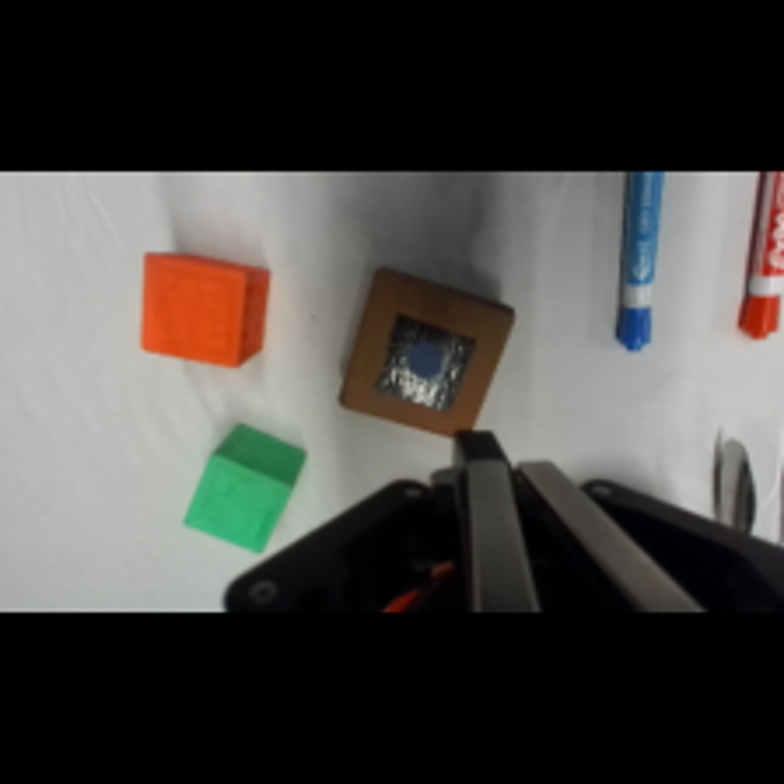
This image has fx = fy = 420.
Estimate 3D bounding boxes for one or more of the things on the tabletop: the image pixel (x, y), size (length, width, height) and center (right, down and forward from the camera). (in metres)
1. orange cube: [201, 309]; [0.059, 0.059, 0.052]; [-0.111, -0.053, 0.267] m
2. green cube: [246, 484]; [0.062, 0.055, 0.053]; [-0.099, 0.064, 0.300] m
3. silver metal object: [733, 477]; [0.070, 0.022, 0.016]; [0.263, 0.073, 0.322] m

